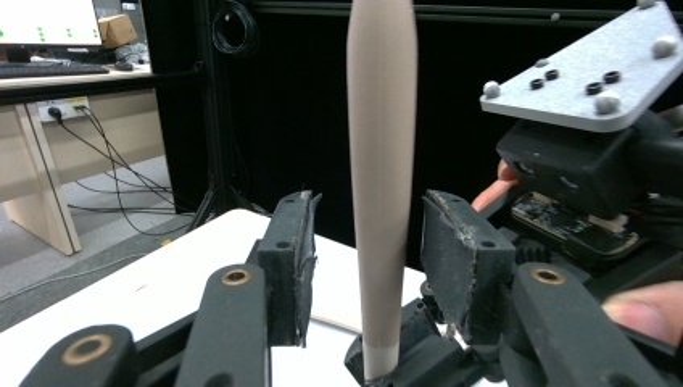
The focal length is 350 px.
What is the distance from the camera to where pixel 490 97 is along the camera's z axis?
0.427ft

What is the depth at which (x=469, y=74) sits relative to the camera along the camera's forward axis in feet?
3.297

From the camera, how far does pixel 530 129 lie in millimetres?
126

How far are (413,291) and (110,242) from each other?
1695 millimetres

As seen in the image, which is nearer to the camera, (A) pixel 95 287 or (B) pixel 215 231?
(A) pixel 95 287

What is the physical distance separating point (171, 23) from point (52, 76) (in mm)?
531

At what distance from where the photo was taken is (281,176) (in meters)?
1.487

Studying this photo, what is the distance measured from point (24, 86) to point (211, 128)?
0.595 metres

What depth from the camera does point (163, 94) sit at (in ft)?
4.318

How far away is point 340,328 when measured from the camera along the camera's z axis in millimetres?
406

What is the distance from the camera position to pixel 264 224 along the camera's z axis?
60.5 centimetres

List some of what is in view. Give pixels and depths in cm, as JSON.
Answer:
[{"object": "handle", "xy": [382, 162], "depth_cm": 8.1}]

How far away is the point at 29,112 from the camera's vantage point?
1283 mm

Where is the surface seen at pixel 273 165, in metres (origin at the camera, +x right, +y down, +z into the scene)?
(-0.289, -0.123, 1.487)

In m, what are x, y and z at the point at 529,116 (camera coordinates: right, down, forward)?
(0.063, -0.026, 0.116)

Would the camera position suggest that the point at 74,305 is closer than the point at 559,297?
No

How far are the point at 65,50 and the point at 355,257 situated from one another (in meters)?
1.872

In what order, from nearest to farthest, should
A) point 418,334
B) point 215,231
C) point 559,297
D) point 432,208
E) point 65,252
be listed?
point 559,297
point 432,208
point 418,334
point 215,231
point 65,252
